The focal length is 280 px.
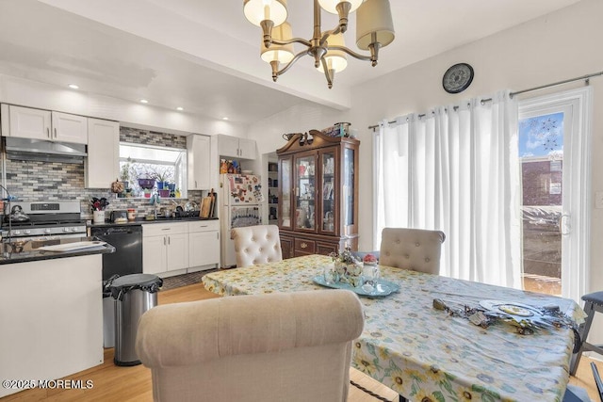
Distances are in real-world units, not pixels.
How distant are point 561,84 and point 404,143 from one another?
1.25m

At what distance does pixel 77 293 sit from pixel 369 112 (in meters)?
3.22

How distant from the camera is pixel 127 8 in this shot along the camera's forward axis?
1.88 meters

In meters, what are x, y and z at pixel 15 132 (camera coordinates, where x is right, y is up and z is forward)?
(-3.23, 0.78, 3.17)

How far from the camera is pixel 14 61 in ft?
9.39

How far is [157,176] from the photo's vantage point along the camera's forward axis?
460 cm

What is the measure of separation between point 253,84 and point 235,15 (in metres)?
1.16

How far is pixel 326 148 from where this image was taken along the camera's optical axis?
3.33 meters

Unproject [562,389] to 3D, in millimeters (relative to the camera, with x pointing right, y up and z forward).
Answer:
(624, -450, 668)

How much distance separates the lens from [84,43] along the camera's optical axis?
8.09ft

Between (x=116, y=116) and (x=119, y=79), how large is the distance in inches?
33.0

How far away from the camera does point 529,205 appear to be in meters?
2.35

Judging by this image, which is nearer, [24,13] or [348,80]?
[24,13]

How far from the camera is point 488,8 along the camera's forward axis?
6.86 feet

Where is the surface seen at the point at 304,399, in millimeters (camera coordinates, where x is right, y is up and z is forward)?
(8, -468, 659)

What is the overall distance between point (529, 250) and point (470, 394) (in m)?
2.25

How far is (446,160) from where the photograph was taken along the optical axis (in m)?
2.63

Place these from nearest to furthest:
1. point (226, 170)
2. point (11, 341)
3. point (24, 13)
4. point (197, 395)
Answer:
point (197, 395)
point (11, 341)
point (24, 13)
point (226, 170)

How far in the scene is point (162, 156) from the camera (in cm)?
467

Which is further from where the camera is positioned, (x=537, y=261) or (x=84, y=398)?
(x=537, y=261)

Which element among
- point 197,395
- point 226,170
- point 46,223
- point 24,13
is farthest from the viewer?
point 226,170

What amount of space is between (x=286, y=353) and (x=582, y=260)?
8.24 feet

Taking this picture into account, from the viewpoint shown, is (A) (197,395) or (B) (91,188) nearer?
(A) (197,395)
